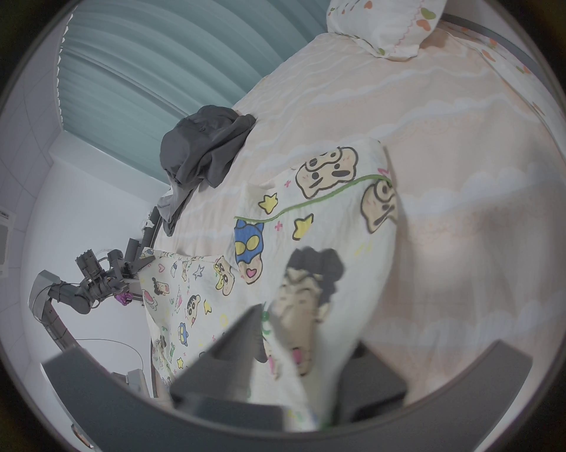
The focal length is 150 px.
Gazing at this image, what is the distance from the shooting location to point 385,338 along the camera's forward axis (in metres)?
0.062

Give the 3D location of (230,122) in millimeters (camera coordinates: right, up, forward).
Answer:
(-124, 245, 307)

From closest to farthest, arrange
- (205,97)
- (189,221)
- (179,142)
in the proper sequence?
(179,142) < (189,221) < (205,97)

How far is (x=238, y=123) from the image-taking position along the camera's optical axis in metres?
0.277

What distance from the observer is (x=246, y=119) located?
0.282m

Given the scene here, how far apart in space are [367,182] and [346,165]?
0.025 metres

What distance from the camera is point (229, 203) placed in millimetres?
233

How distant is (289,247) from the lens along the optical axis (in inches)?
5.13

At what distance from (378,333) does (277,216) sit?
0.120 metres

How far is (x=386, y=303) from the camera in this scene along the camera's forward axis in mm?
70

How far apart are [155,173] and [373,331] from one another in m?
2.911

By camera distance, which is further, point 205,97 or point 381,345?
point 205,97

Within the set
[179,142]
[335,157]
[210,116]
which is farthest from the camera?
[210,116]

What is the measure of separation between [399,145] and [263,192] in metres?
0.132

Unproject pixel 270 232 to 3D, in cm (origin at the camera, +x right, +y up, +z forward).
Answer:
(-1.1, -0.5, 13.8)

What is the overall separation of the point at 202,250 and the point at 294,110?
0.901 feet

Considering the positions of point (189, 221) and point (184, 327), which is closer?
point (184, 327)

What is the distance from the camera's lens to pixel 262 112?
0.316m

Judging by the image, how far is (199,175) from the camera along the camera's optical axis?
0.320 meters

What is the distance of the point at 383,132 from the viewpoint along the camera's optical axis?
10.0cm

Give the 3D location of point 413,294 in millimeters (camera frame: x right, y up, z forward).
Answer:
(70, -36, 62)

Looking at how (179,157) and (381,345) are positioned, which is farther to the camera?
(179,157)

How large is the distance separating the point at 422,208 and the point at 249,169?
0.741 ft
